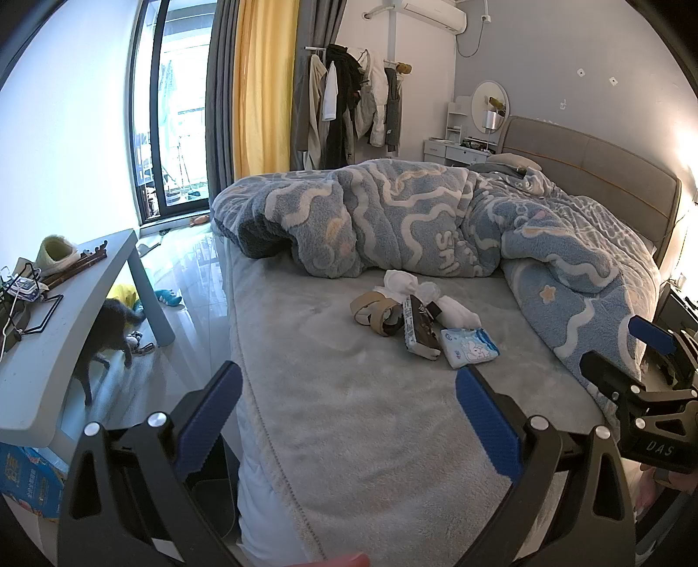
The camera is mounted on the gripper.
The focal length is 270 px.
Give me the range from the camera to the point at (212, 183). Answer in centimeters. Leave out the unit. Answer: 166.9
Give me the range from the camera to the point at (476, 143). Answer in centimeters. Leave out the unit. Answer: 190.7
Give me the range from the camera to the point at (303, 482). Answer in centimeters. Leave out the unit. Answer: 18.5
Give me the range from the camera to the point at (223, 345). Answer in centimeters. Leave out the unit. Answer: 88.0
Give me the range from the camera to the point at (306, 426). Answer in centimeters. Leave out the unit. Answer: 22.8
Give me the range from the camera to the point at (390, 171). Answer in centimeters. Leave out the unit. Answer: 51.7
